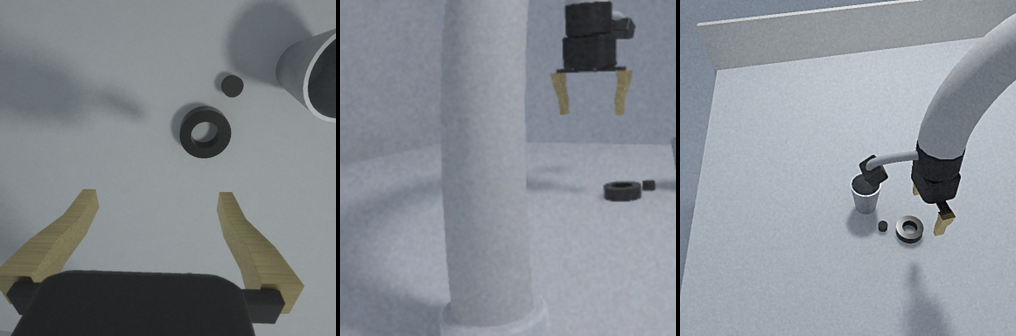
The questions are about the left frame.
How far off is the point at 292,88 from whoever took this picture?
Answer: 177 mm
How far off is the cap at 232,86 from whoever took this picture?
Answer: 216 mm
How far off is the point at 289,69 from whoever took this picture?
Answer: 179 mm
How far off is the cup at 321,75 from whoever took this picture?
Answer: 211 mm
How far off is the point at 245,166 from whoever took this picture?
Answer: 276 mm
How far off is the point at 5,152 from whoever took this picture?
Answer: 292 mm
